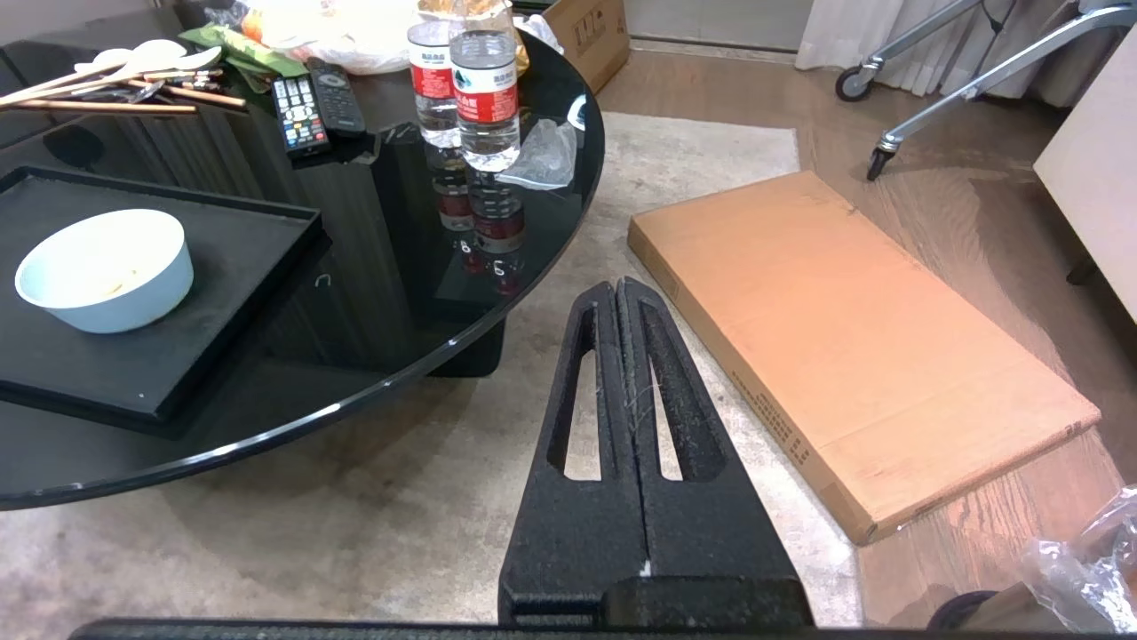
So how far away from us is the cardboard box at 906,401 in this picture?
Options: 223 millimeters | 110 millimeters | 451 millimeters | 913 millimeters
913 millimeters
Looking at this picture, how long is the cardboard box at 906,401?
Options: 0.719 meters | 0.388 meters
0.719 meters
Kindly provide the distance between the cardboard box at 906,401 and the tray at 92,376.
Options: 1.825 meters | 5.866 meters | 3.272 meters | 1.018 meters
1.018 meters
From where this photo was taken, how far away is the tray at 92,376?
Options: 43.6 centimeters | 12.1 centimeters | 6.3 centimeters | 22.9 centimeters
43.6 centimeters
